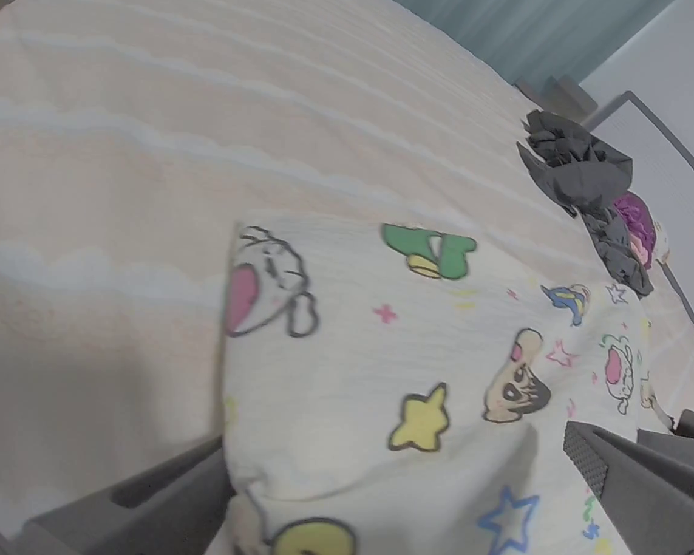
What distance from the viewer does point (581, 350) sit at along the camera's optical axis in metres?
0.140

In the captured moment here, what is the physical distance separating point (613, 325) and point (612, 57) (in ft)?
7.229

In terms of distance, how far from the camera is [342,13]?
1.316 ft

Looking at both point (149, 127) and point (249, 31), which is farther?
point (249, 31)

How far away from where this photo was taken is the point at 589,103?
1343 mm

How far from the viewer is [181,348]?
0.100 metres

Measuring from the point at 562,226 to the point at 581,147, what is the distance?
0.882 feet

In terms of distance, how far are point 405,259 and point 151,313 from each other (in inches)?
3.65

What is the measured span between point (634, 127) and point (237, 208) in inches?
78.25

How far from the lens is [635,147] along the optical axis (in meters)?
1.128

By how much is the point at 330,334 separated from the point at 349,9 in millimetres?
591

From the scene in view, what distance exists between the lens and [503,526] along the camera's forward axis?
0.216 feet

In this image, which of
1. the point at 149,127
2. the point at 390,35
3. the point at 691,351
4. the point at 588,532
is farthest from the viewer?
the point at 691,351

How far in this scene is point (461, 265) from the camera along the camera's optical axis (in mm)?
133

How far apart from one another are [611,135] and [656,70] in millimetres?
491

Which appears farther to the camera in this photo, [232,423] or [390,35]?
[390,35]

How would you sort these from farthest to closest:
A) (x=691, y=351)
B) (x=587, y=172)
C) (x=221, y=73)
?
(x=691, y=351), (x=587, y=172), (x=221, y=73)

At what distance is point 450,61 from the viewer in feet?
2.001

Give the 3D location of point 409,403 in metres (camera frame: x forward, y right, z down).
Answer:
(0.080, 0.016, 0.034)

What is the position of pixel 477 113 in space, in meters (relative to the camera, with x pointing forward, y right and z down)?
(0.446, 0.203, -0.270)

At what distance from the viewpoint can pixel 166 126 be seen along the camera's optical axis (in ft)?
0.470

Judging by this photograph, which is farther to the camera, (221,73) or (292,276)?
(221,73)

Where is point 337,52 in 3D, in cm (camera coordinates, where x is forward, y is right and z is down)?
(29.7, -1.9, -24.0)
